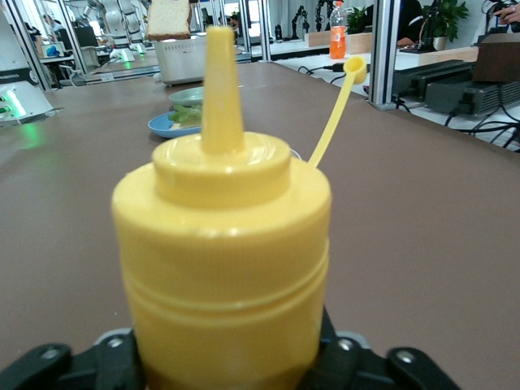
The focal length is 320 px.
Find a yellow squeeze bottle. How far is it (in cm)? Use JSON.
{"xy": [223, 219], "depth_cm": 7.0}
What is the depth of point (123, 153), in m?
0.625
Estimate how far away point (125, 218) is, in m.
0.074
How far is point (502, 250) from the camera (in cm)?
28.4
